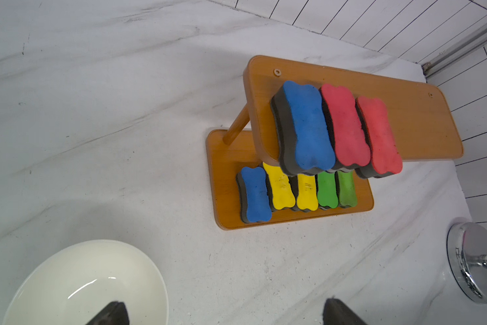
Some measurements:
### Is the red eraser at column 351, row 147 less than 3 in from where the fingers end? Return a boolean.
False

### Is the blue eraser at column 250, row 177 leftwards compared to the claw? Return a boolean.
False

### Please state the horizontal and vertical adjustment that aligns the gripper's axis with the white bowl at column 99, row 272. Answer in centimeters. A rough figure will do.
Left 13 cm; down 10 cm.

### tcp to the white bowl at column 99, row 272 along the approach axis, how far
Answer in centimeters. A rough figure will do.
Around 11 cm.

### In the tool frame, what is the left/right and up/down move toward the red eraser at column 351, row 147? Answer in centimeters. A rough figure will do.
Right 11 cm; up 3 cm.

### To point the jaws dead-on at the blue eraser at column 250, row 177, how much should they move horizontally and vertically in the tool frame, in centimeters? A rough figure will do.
Right 4 cm; down 4 cm.

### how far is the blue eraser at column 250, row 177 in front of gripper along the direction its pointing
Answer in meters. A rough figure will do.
Around 0.21 m.

